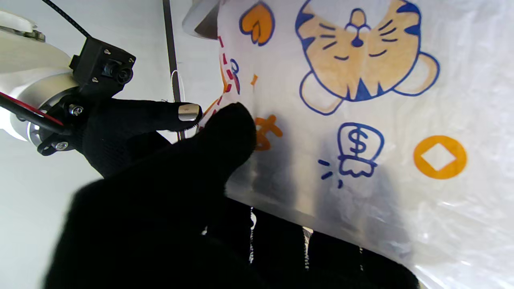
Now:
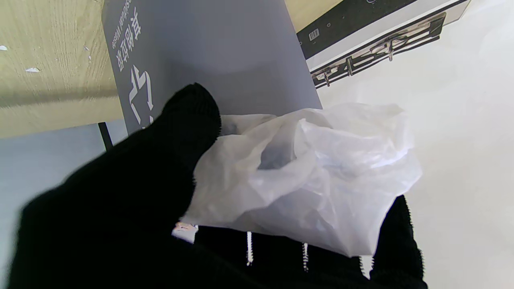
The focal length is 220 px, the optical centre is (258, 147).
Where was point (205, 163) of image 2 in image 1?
moved
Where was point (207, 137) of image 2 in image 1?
on the gripper
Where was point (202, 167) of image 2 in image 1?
moved
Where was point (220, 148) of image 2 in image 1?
moved
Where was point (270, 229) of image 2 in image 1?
moved
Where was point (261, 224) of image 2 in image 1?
moved
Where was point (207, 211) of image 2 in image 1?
moved
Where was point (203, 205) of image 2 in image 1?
moved
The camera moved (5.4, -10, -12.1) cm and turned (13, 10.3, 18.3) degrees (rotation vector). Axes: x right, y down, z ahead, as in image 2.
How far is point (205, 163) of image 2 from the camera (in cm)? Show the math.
Same point in image 1: it moved, so can't triangulate
Estimated depth: about 8.2 cm
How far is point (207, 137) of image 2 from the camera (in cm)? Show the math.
Same point in image 1: it moves with the camera, so can't triangulate
Estimated depth: about 8.0 cm
